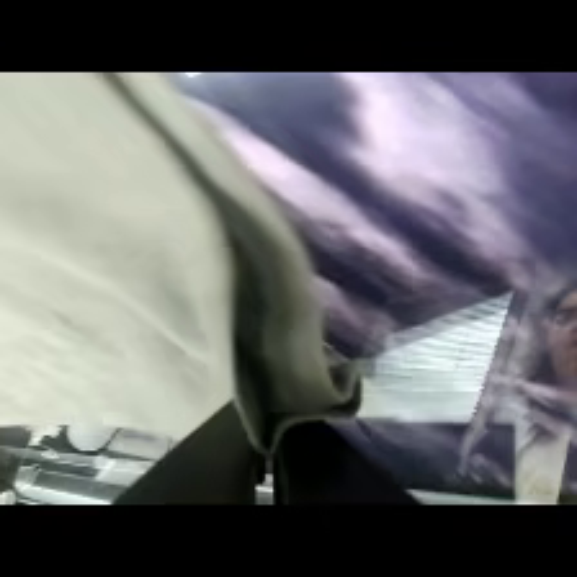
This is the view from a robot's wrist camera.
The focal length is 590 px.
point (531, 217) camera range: 10.9 cm
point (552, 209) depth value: 10.7 cm
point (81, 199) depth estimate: 15.5 cm
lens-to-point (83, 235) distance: 16.6 cm
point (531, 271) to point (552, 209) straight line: 1.6 cm
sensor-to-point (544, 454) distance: 15.9 cm
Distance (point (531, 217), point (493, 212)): 0.7 cm
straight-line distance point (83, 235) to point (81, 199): 1.4 cm
